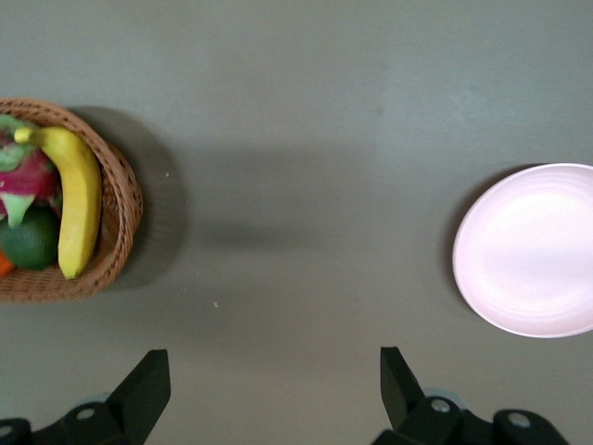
Which of the banana or the green fruit at column 30, row 245 would a wiper moving upward from the image's bottom border reach sooner?
Answer: the green fruit
Treated as a south-up map, would the banana lie to the south of the green fruit at column 30, row 245?
Answer: yes
Does the green fruit at column 30, row 245 lie within pixel columns 0 to width / 2?
Answer: yes
If the arm jogs its gripper a bit to the left in the camera image, does that move it away from or toward the banana?
Answer: toward
Suppose the robot wants the banana to leave its view as fast as possible. Should it rotate the camera left or right?
Answer: right
Sharing only one half of the picture, right or left, which half would mostly leave out the pink plate at column 523, row 241?
Answer: left
